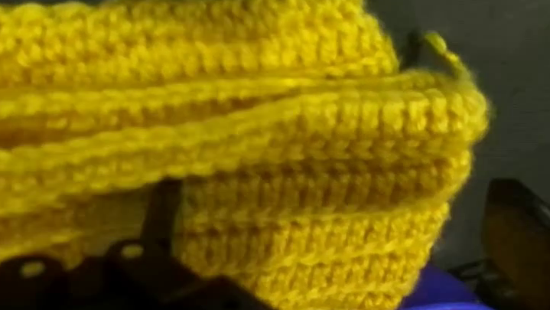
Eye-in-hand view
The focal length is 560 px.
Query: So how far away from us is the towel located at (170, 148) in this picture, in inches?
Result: 5.4 inches
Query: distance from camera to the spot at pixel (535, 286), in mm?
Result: 141 millimeters
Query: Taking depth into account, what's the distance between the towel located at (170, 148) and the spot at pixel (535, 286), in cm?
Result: 9.4 centimeters
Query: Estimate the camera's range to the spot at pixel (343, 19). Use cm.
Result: 15.5 centimeters
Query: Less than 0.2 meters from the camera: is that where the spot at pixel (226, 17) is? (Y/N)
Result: Y
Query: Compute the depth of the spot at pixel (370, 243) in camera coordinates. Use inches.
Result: 7.4 inches
